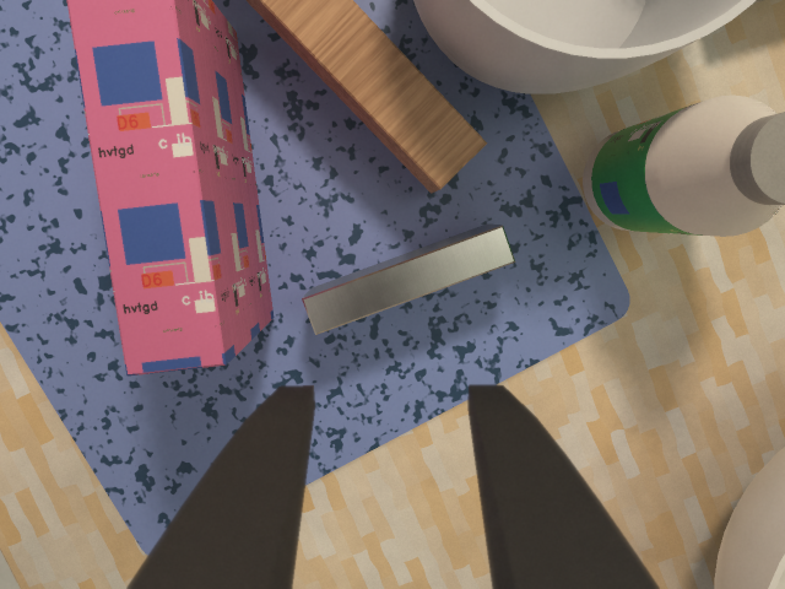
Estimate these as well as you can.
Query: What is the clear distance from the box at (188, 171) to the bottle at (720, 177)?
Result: about 7 inches
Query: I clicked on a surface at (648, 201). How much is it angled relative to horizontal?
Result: about 90 degrees
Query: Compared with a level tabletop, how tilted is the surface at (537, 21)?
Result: about 0 degrees
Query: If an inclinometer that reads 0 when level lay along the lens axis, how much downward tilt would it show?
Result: about 83 degrees
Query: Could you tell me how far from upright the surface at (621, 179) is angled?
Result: about 0 degrees
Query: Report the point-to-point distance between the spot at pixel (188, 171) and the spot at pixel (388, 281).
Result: about 4 inches
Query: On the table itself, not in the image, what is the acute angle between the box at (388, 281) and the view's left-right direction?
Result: about 20 degrees
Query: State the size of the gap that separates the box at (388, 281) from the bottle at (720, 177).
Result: about 2 inches
